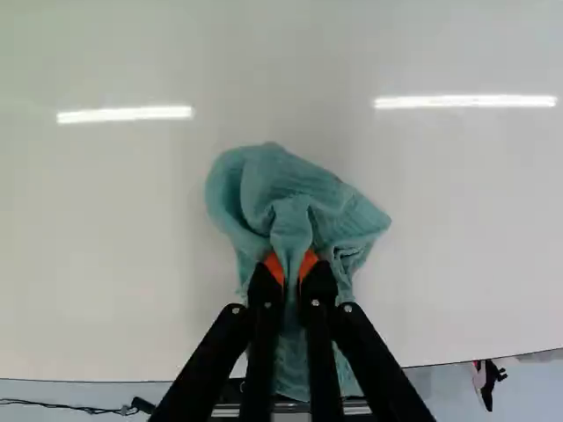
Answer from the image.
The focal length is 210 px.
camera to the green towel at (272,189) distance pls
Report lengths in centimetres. Roughly 18.2 centimetres.
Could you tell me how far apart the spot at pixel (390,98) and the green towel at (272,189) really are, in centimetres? ~14.7 centimetres
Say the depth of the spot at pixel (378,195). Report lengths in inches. About 8.3 inches from the camera.
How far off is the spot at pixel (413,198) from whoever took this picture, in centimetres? Approximately 21.3 centimetres.
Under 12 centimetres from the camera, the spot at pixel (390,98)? no
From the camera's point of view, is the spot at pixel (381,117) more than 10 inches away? no
